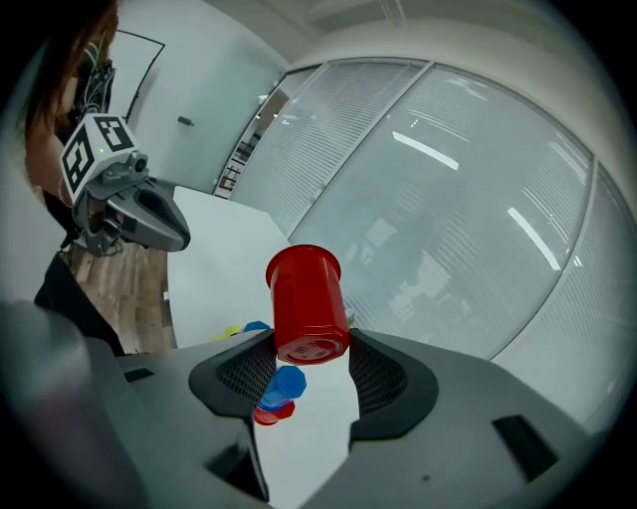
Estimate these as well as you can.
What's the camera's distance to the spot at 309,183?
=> 0.842 m
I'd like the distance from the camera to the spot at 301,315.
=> 0.098 m
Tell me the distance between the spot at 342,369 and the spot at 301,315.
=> 0.460 m
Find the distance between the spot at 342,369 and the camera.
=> 0.408 m
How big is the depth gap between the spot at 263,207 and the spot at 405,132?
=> 0.562 m
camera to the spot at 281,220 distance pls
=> 0.952 m
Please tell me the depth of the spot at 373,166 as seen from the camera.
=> 0.620 m
